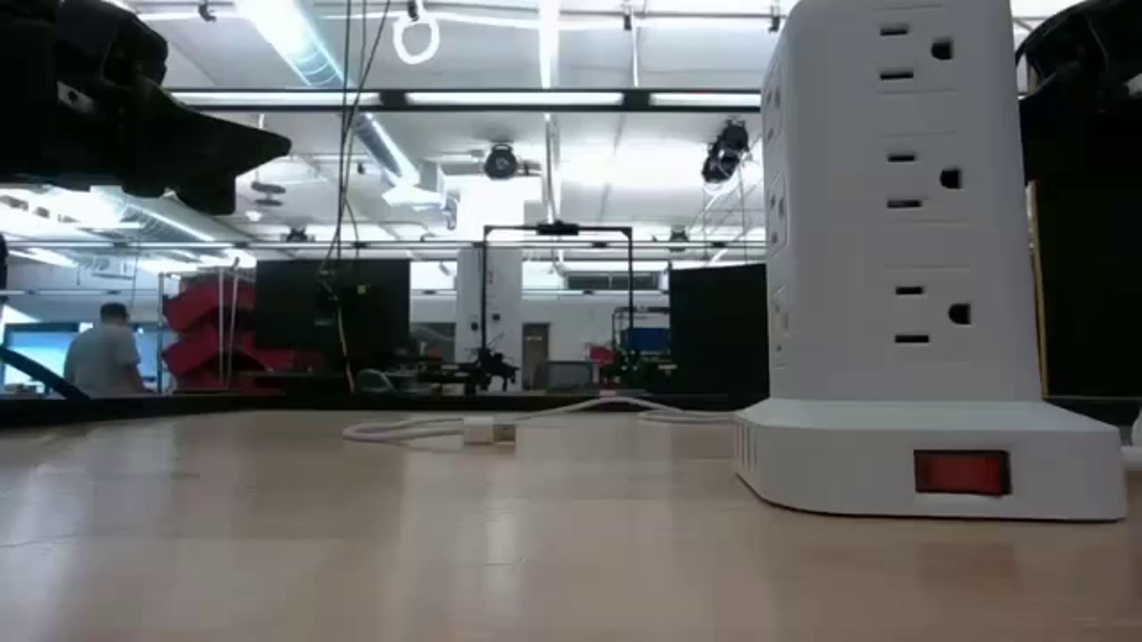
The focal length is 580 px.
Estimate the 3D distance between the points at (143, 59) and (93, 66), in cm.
3.9
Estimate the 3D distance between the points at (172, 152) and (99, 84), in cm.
5.3
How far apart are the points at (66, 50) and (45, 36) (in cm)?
1.8
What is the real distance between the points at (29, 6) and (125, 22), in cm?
7.3
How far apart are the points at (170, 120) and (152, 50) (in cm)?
7.3
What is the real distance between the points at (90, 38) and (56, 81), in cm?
8.5
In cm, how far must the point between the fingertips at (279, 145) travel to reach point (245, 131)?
2.0
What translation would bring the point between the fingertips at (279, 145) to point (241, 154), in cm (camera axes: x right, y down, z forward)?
-1.8, 0.9, -1.1
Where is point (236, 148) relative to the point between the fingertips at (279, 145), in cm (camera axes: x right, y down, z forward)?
-2.1, 0.6, -1.2
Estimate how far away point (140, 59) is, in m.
0.38
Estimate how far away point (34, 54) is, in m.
0.28
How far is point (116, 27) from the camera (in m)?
0.35
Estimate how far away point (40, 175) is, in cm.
35.6
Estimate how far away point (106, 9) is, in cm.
35.3
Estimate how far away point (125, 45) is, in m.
0.37
